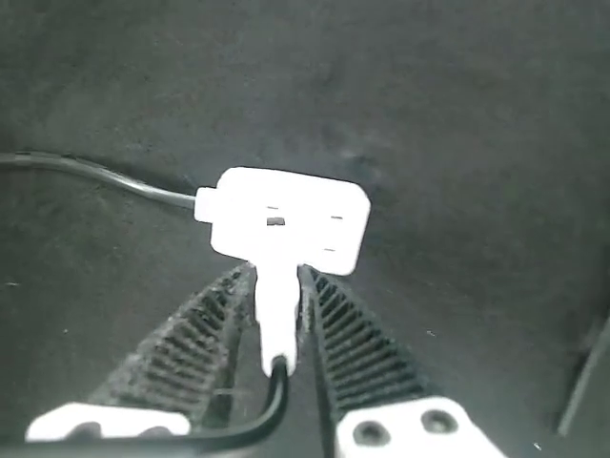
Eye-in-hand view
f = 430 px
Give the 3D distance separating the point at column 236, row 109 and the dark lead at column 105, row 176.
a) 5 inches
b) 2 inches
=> b
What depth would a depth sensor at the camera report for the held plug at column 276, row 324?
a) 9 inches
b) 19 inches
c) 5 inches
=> c
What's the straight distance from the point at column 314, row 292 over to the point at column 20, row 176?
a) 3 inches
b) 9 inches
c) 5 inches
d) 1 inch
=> c
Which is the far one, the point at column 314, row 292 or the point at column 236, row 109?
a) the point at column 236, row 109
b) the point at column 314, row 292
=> a
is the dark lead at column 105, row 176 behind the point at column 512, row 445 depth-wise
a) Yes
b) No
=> b
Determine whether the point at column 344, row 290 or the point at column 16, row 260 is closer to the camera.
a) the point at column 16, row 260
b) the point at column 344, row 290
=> b
